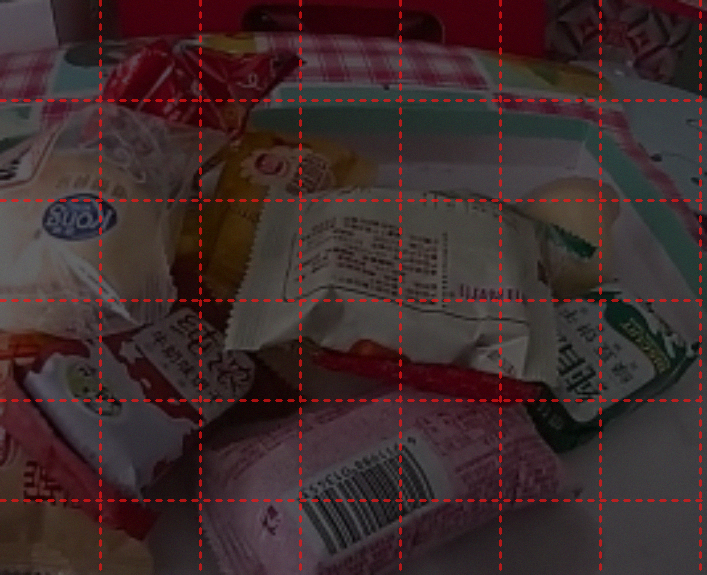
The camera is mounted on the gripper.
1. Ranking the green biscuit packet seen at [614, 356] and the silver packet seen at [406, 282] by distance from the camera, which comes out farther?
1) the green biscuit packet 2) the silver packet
1
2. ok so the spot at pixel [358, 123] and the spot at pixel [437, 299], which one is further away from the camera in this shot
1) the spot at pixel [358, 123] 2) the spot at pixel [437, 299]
1
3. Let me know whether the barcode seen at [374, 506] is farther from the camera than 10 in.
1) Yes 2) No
2
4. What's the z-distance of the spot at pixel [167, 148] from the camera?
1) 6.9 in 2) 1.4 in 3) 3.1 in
1
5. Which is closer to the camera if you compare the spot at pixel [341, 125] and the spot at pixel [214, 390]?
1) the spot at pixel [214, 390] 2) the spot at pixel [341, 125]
1
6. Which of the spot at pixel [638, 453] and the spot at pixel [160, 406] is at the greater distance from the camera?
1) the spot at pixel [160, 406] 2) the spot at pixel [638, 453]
2
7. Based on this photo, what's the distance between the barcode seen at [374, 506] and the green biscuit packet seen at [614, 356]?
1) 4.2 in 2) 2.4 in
1
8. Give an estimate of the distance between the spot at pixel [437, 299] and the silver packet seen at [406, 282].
0.4 in.
